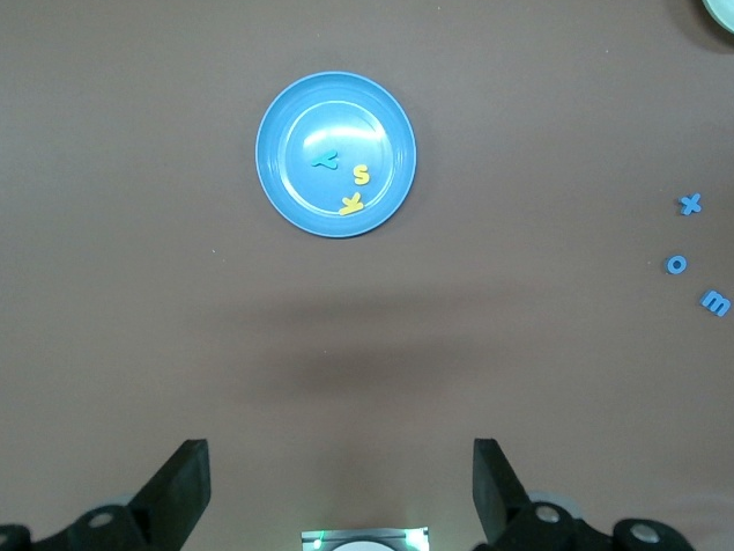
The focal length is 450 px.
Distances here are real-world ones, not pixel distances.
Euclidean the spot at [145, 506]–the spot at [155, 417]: 60.9 cm
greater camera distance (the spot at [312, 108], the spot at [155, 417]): The spot at [155, 417]
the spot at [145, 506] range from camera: 11.4 cm
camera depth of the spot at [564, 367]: 62.9 cm
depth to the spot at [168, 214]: 59.3 cm
